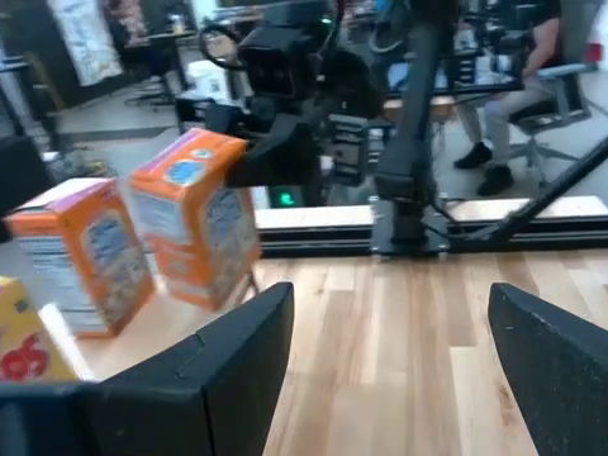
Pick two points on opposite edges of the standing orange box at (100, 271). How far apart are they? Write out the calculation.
Actual size ≈ 12.9 cm
Opposite edges: (52, 187), (129, 321)
Apparent size = sqrt((129 - 52)^2 + (321 - 187)^2) = 155 px
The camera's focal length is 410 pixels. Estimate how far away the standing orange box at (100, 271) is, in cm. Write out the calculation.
Distance from the camera = focal length * actual size / apparent size = 410 * 12.9 / 155 = 34.1 cm
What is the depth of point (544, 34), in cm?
186.2
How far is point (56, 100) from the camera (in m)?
4.312
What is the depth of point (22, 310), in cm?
22.7
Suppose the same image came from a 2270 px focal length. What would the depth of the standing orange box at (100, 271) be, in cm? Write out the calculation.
Distance from the camera = focal length * actual size / apparent size = 2270 * 12.9 / 155 = 188.9 cm
